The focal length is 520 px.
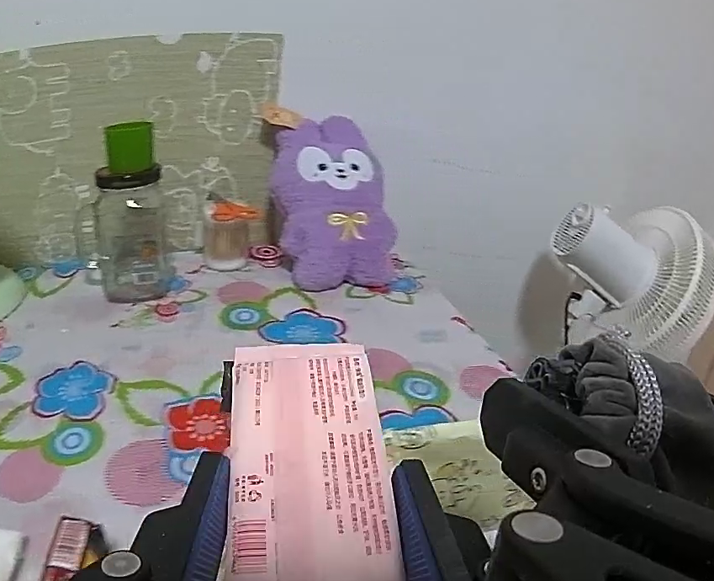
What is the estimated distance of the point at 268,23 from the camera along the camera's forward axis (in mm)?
577

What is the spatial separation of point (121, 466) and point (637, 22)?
0.986 meters

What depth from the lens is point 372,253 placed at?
0.589 metres

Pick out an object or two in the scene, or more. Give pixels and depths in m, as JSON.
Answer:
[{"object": "flowered cloth", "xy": [101, 387], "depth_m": 0.388}]

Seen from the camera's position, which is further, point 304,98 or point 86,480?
point 304,98

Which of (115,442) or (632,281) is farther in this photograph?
(632,281)

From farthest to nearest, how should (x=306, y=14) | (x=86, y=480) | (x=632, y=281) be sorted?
1. (x=632, y=281)
2. (x=306, y=14)
3. (x=86, y=480)

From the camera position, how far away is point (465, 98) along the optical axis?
70.5 centimetres

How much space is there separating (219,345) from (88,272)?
0.811 feet

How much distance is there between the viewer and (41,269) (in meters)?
0.577

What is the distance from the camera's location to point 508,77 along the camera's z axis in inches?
28.02

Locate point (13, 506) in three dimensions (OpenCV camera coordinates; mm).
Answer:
(-224, 139, 264)

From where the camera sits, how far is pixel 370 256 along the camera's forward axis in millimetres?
588

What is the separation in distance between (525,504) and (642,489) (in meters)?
0.231

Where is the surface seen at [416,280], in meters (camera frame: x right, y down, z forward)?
(0.073, -0.012, 0.633)

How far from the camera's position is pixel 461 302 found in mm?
861

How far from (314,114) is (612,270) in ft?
1.551

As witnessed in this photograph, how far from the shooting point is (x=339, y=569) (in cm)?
9.4
